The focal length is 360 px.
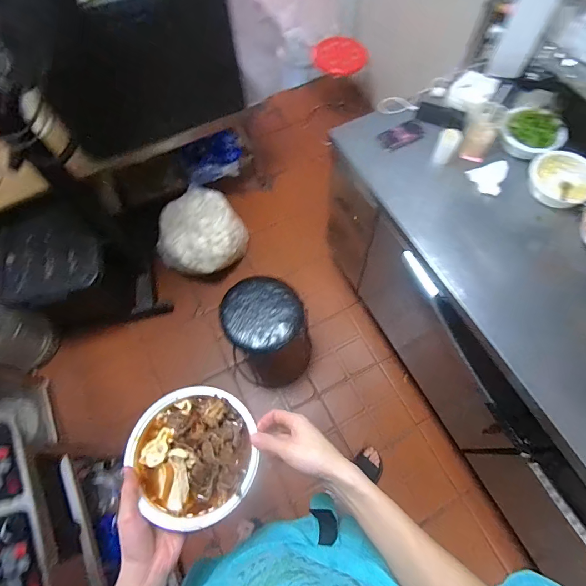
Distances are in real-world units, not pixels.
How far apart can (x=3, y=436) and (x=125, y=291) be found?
106.7 centimetres

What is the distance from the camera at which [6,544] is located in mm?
633

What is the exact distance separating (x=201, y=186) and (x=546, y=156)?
4.597ft

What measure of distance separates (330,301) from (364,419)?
1.816ft

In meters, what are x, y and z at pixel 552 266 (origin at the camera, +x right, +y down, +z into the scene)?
(0.769, -0.077, 1.020)

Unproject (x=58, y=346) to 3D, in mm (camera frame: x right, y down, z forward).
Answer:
(-1010, 236, 1594)

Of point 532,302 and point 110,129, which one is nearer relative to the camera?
point 532,302

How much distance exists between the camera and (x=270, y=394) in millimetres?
1578

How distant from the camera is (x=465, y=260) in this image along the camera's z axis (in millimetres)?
1188

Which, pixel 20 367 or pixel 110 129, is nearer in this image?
pixel 110 129

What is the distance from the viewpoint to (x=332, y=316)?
1.639 metres

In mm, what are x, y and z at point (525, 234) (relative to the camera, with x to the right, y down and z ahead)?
(701, -175, 1043)

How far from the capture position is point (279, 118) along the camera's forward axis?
7.223ft

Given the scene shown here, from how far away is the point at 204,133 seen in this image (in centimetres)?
159.6

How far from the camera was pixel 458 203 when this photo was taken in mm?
1081

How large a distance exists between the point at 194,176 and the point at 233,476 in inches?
61.06

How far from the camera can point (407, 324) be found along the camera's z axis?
5.081 feet

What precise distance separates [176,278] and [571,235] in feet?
5.001

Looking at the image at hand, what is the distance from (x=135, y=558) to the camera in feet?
1.405

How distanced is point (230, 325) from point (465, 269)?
32.22 inches

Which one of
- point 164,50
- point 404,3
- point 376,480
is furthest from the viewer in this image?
point 404,3

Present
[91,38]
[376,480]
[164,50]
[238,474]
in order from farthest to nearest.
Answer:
[376,480] → [164,50] → [91,38] → [238,474]

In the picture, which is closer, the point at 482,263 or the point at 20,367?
the point at 482,263
